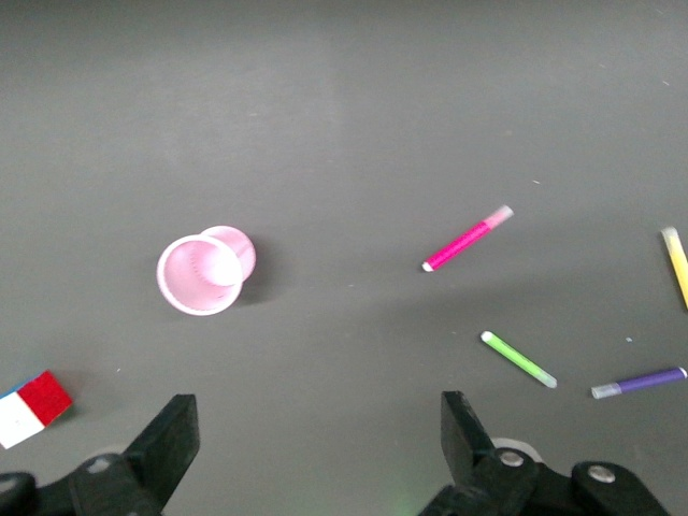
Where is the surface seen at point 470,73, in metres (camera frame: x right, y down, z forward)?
(0.149, -0.230, 0.503)

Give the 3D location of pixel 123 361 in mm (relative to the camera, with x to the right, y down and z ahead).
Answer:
(-314, 139, 579)

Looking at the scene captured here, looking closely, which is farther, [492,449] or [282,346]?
[282,346]

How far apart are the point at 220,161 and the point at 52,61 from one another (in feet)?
0.732

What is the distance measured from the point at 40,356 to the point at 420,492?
1.932 ft

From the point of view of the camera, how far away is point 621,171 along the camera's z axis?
21.07 inches

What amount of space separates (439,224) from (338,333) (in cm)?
20.2

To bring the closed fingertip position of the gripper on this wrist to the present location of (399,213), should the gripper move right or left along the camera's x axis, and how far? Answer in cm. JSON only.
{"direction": "right", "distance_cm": 7.8}

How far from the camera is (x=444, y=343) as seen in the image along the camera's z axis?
1.913 feet

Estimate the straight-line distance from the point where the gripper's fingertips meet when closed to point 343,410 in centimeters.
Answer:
46.5

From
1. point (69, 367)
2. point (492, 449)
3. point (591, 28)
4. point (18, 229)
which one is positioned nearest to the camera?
point (492, 449)

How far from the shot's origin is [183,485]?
0.627m

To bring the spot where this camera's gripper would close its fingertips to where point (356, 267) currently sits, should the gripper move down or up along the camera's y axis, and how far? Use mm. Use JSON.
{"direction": "up", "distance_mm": 56}

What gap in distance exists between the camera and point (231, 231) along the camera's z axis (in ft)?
1.730

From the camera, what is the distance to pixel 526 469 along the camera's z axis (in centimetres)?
10.1

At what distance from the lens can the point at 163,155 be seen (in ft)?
1.694

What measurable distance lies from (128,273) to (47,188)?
0.142 meters

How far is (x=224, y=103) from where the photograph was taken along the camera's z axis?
0.504 metres

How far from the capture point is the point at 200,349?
57.8 cm

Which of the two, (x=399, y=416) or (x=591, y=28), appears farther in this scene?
(x=399, y=416)

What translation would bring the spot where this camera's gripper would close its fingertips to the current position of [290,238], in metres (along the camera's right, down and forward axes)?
(-0.063, -0.094, 0.380)

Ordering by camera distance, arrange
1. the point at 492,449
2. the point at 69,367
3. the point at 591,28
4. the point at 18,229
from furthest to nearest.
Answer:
the point at 69,367
the point at 18,229
the point at 591,28
the point at 492,449

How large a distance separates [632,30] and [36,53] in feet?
2.329

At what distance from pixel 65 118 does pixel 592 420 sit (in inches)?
32.65

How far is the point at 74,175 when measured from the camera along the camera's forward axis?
519 mm

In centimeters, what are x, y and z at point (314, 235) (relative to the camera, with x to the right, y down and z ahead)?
(-4.3, -3.5, 54.4)

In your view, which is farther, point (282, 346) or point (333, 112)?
point (282, 346)
